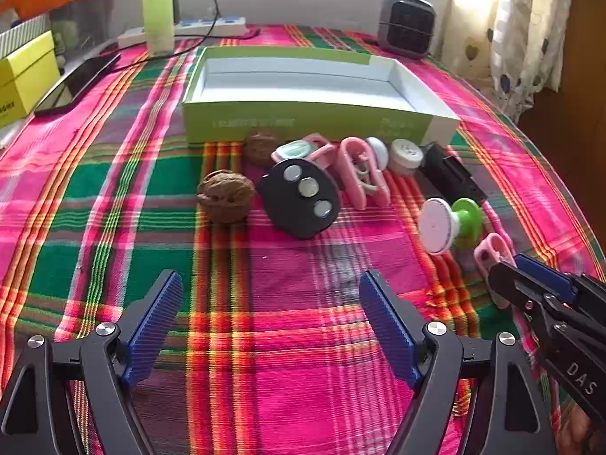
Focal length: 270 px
Operator: To retreat from the white-green spool, should a gripper at the image's centre head right or left in the picture?
(A) left
(B) right
Robot: A
Operator: Which way would a fan aimed from the black remote at the white cap located at (x=405, y=156) push the air, right or left as seen by the camera?
(A) left
(B) right
Robot: B
Operator: Suppose the green bottle located at (x=159, y=11) got nudged directly toward the black remote. Would it move to the left or right in the image?
(A) right
(B) left
Robot: A
Operator: For a time-of-flight sensor at the lens, would the green bottle located at (x=159, y=11) or the white-green spool return its echo later? Pick the green bottle located at (x=159, y=11) or the white-green spool.
(A) the white-green spool
(B) the green bottle
Robot: B
Operator: In a NumPy image array indexed as img[row, col] with row 0 at the top, is the row index of the black remote larger than that of the green bottle located at (x=159, y=11)?
(A) no
(B) yes
Robot: B
Operator: Considering only the black remote and the green bottle located at (x=159, y=11), is the green bottle located at (x=159, y=11) in the foreground or the background?
(A) the background
(B) the foreground
Robot: A
